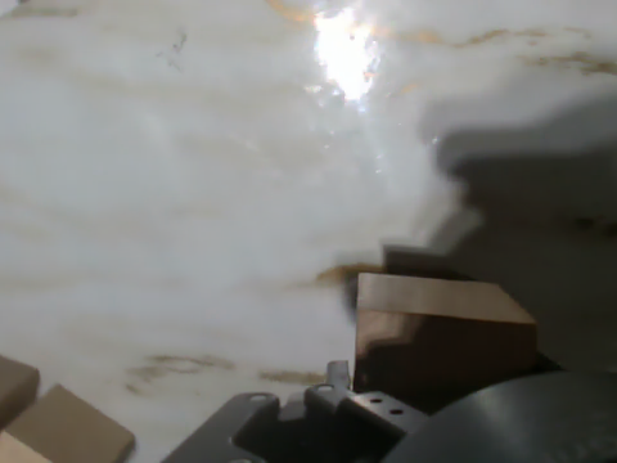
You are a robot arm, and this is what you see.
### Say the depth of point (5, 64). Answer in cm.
34.9 centimetres

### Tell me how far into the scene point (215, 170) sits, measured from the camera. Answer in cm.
34.6 centimetres

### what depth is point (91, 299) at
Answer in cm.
37.4 centimetres

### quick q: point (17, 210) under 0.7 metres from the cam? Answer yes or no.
Yes

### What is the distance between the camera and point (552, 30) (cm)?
30.6 centimetres

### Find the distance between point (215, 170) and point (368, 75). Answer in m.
0.104 metres

